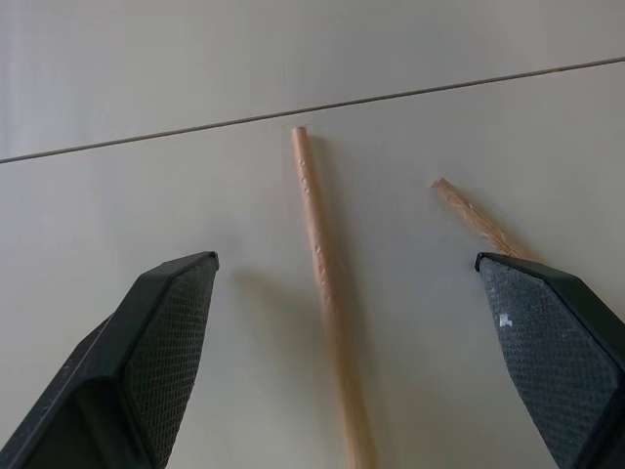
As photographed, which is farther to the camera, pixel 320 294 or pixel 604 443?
pixel 320 294

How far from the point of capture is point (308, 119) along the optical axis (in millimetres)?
122

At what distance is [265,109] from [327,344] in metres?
0.075

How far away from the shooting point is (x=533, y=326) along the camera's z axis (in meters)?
0.076

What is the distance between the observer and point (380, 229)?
0.111 m

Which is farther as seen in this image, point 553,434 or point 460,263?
point 460,263

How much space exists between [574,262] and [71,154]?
156 millimetres

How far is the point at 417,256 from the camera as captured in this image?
0.357 feet

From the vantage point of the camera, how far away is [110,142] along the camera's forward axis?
124mm

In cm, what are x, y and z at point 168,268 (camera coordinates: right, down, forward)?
(-3.0, 0.7, 8.1)

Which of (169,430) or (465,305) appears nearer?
(169,430)

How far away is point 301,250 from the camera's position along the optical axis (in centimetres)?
11.0

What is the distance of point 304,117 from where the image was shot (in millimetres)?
123

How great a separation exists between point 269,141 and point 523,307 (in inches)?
3.29

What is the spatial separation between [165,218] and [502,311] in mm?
95

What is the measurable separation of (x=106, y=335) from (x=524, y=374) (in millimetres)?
81

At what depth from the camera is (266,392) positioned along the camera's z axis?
0.321 feet

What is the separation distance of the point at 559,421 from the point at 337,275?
5.9 cm

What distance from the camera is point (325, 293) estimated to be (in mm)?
106

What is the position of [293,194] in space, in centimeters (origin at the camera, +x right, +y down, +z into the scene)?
(-0.6, -1.2, 11.5)

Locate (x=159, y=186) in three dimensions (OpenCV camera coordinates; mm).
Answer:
(-47, -15, 119)
